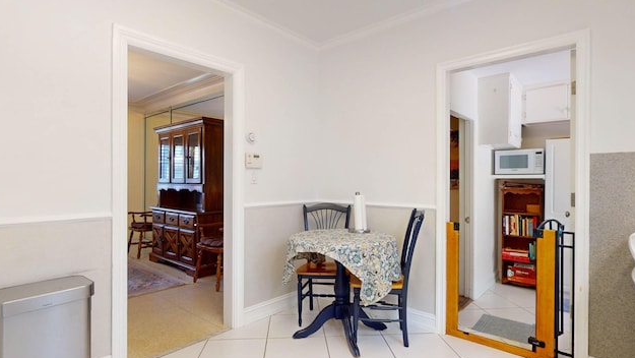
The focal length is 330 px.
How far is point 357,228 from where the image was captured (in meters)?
2.71

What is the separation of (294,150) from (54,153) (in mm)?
1913

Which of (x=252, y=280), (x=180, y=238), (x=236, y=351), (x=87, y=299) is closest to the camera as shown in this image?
(x=87, y=299)

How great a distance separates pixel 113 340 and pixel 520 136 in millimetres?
4767

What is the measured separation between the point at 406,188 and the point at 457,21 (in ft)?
4.60

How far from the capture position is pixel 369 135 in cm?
317

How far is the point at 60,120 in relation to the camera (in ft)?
6.11

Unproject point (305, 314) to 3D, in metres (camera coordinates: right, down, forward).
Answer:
(-0.11, 1.26, 3.09)

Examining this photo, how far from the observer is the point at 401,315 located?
247 centimetres

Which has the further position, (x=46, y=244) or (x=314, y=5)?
(x=314, y=5)

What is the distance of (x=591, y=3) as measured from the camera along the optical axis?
213 centimetres

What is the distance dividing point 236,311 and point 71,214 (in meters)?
1.46

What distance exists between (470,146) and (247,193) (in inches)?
102

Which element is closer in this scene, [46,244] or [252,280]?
[46,244]

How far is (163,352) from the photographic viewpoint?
2365 millimetres

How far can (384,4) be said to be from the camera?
272 cm

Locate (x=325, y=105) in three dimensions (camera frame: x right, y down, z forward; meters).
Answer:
(0.09, -0.78, 3.51)

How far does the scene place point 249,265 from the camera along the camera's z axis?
9.42 feet

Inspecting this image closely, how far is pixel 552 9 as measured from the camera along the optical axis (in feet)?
7.44

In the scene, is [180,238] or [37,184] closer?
[37,184]

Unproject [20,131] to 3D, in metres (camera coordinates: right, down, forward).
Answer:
(-1.56, -0.25, 1.74)

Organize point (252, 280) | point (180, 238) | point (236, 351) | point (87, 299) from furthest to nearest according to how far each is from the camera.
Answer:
point (180, 238) > point (252, 280) > point (236, 351) > point (87, 299)

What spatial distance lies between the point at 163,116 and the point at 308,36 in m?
4.04
